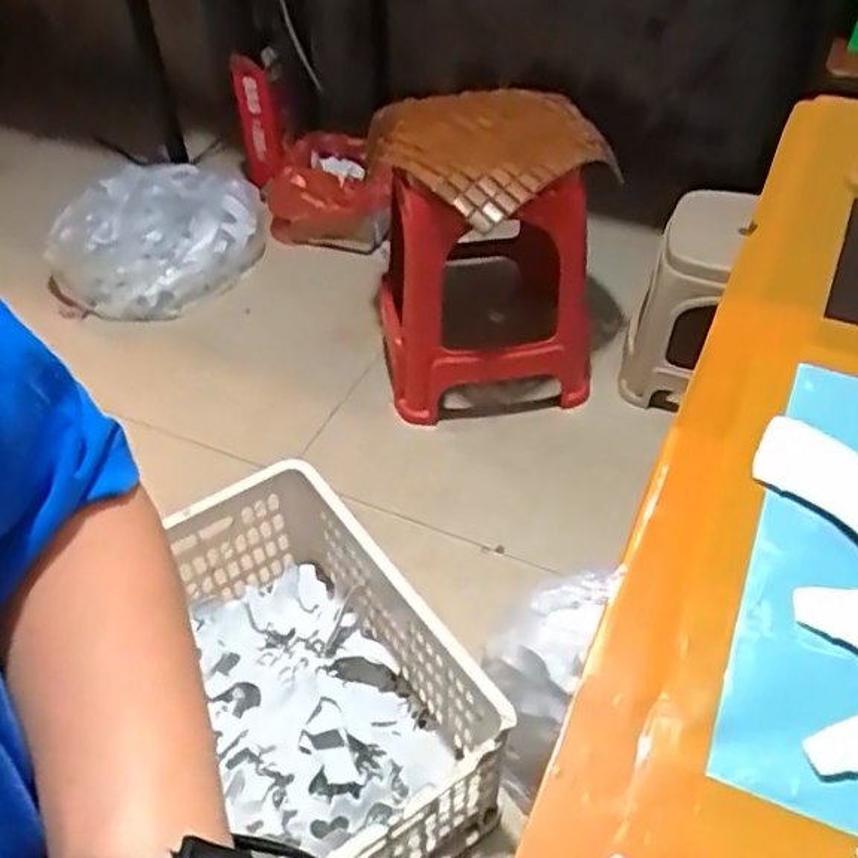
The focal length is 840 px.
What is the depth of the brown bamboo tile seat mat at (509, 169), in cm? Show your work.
Edge pixels: (370, 163), (604, 137)
Physical size ≈ 35.4 cm
Apparent size = √((604 − 370)² + (163 − 137)²) = 235 px
Depth = focal length × physical size ÷ apparent size = 840 × 35.4 ÷ 235 = 126.5 cm
